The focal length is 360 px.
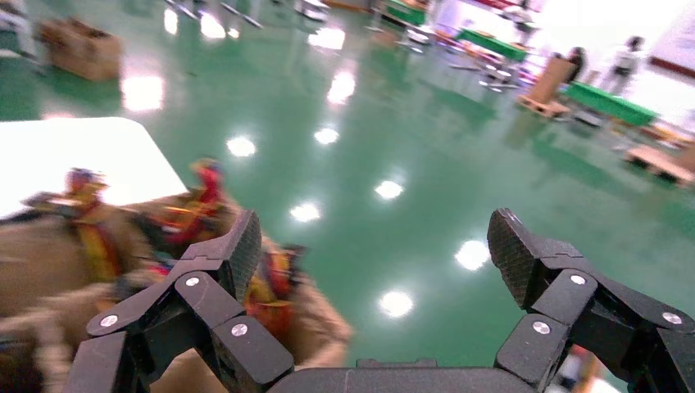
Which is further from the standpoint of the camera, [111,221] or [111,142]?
[111,142]

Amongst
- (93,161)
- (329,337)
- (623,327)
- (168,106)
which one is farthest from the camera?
(168,106)

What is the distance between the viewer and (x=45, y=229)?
0.335m

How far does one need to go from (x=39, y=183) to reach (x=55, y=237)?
19.54 inches

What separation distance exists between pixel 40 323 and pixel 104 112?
7.685 ft

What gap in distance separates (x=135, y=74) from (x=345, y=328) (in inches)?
119.68

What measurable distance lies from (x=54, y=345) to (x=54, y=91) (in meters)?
2.600

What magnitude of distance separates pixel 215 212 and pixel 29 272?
0.178 meters

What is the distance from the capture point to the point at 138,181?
814 mm

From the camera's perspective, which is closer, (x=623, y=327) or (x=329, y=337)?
(x=623, y=327)

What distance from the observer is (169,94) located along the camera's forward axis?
8.437 feet

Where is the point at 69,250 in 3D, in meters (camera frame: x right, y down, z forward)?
(-0.283, 0.051, 0.358)

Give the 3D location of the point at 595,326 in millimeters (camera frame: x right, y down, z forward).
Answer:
(66, 34, 95)

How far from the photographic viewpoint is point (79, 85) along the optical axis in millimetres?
2331

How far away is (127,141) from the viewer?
36.26 inches

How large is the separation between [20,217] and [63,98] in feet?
7.885

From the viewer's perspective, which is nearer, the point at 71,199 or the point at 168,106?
the point at 71,199

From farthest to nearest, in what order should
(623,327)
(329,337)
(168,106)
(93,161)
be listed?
(168,106) > (93,161) > (329,337) > (623,327)

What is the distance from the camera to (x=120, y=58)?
2.662 metres

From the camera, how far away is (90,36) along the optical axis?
243.7cm

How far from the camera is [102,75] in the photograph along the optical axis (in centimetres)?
247.2

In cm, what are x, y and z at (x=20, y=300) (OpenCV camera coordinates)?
(-32.3, 9.8, 34.8)

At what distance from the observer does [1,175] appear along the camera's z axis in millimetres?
688
